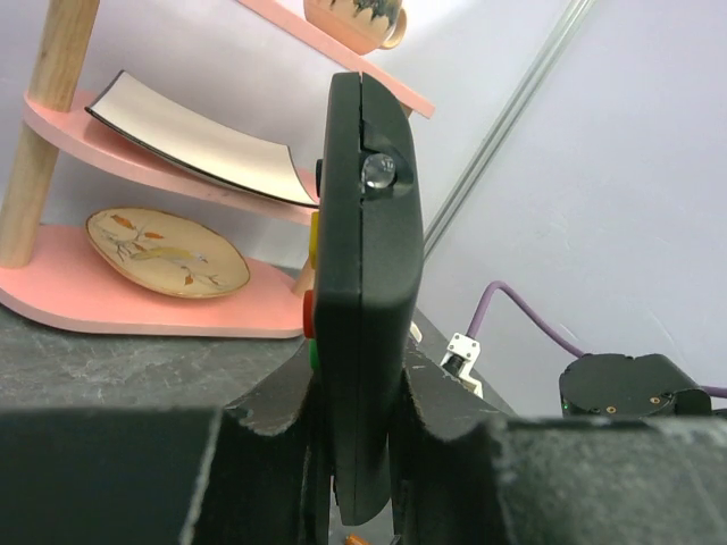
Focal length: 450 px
(1) How much is the distance from point 609,261 to the remote control at 364,261? I need it in mm. Return JSON.
Solution: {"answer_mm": 818}
(2) camera to point 609,261 distance pls
I need it in mm. Return JSON.
Solution: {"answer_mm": 763}
(3) In the actual world, point 341,434 is how far from point 526,49? I need it in mm. Return JSON.
Solution: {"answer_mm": 963}
